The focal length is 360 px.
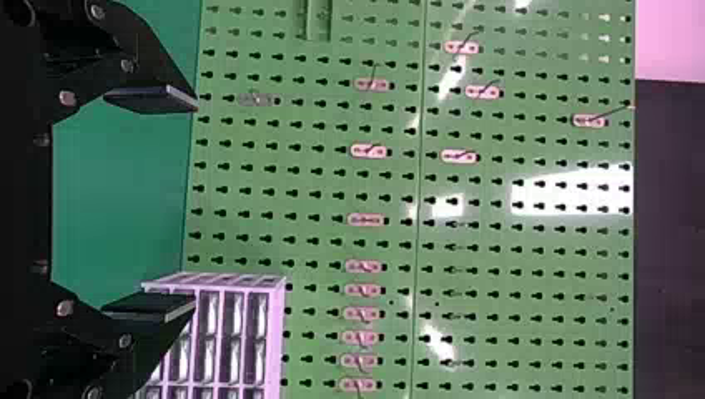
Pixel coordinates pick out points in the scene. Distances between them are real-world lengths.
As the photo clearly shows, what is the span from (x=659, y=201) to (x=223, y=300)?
3.410ft

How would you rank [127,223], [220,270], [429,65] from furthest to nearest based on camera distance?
[429,65]
[220,270]
[127,223]

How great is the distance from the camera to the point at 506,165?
804 millimetres

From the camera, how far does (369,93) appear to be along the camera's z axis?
0.799 m

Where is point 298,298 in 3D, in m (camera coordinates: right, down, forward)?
(-0.113, 0.206, 0.767)

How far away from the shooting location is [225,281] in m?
0.657

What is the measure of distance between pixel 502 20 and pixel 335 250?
0.652 m

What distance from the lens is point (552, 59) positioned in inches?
32.39

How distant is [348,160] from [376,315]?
34.0cm

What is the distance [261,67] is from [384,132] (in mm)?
308

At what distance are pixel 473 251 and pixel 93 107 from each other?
28.49 inches

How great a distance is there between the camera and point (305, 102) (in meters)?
0.791

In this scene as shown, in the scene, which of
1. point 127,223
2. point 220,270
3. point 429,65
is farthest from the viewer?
point 429,65

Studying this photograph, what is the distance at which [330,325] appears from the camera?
0.767m

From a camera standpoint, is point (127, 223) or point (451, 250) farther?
point (451, 250)

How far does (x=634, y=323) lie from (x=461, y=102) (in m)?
0.686

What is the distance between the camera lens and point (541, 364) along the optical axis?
786mm

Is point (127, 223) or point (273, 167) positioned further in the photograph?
point (273, 167)

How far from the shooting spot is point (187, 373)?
602 mm

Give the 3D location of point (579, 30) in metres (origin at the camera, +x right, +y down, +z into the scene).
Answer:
(0.532, -0.400, 0.830)

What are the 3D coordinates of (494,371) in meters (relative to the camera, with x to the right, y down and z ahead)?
(0.313, 0.371, 0.779)

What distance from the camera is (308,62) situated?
0.796 m

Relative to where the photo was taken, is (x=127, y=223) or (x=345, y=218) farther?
(x=345, y=218)
